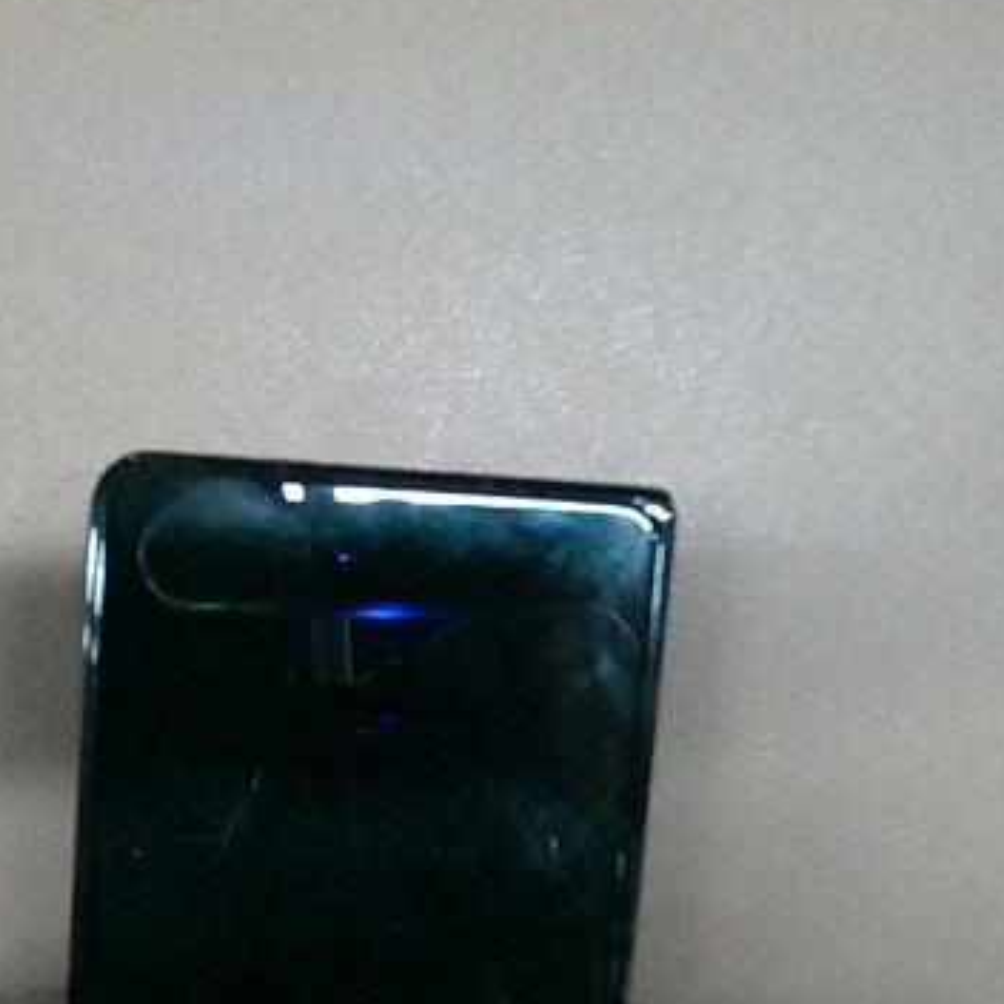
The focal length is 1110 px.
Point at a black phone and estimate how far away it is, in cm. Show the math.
Location: (375, 683)
Endpoints: (78, 885), (633, 922)
Apparent size = sqrt((633 - 78)**2 + (922 - 885)**2) = 556 px
Physical size ~ 6.6 cm
Distance from the camera = focal length * physical size / apparent size = 1110 * 6.6 / 556 = 13.2 cm
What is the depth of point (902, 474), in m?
0.143
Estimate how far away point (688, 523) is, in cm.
14.4
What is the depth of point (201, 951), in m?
0.130
